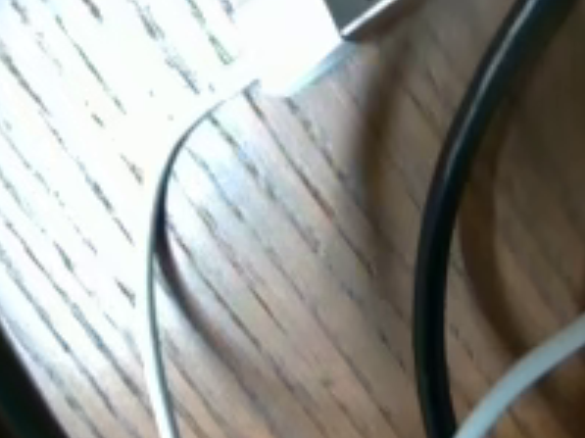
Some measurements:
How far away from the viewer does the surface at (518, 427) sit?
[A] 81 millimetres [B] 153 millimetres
B
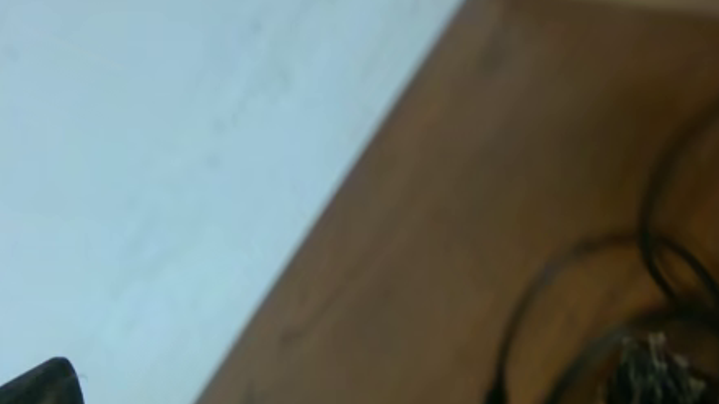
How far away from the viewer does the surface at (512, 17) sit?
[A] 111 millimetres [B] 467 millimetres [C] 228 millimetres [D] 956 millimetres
B
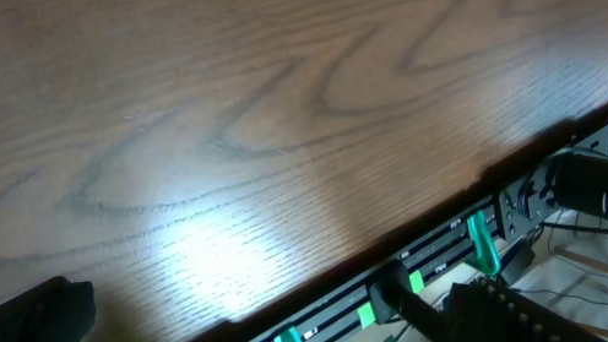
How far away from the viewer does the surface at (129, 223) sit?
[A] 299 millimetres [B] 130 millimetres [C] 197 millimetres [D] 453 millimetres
A
